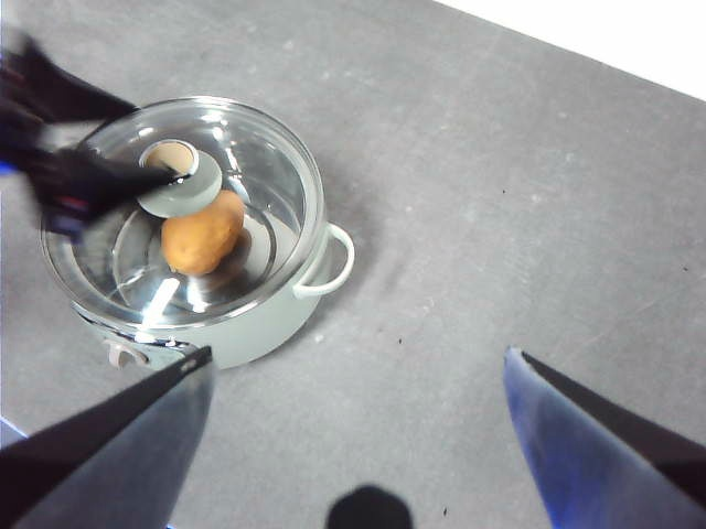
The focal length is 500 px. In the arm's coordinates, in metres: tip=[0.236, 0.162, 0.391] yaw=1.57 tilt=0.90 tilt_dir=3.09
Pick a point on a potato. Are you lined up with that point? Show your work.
Potato: at (196, 239)
Spot straight below the gripper: (327, 496)
Offset right in the image ≈ -0.133 m
Offset up in the image ≈ 0.205 m
Image right, in the arm's axes = (cos(yaw), sin(yaw)) = (cos(1.57), sin(1.57)) = (0.001, 1.000)
Image up, in the arm's axes = (-sin(yaw), cos(yaw)) = (-1.000, 0.001)
Move = offset right · image right + offset up · image up = -0.133 · (0.001, 1.000) + 0.205 · (-1.000, 0.001) = (-0.205, -0.133) m
Target = tip + move = (0.236, 0.162) + (-0.205, -0.133) = (0.031, 0.029) m
Length of the move = √((-0.205)² + (-0.133)²) = 0.244 m
Lined up (within 0.02 m)? 0.244 ≥ 0.02, so no
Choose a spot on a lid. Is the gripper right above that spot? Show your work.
Lid: at (116, 274)
Spot straight below the gripper: (327, 496)
Offset right in the image ≈ -0.218 m
Offset up in the image ≈ 0.191 m
Image right, in the arm's axes = (cos(yaw), sin(yaw)) = (cos(1.57), sin(1.57)) = (0.001, 1.000)
Image up, in the arm's axes = (-sin(yaw), cos(yaw)) = (-1.000, 0.001)
Move = offset right · image right + offset up · image up = -0.218 · (0.001, 1.000) + 0.191 · (-1.000, 0.001) = (-0.191, -0.218) m
Target = tip + move = (0.236, 0.162) + (-0.191, -0.218) = (0.045, -0.056) m
Length of the move = √((-0.191)² + (-0.218)²) = 0.290 m
Lined up (within 0.02 m)? 0.290 ≥ 0.02, so no
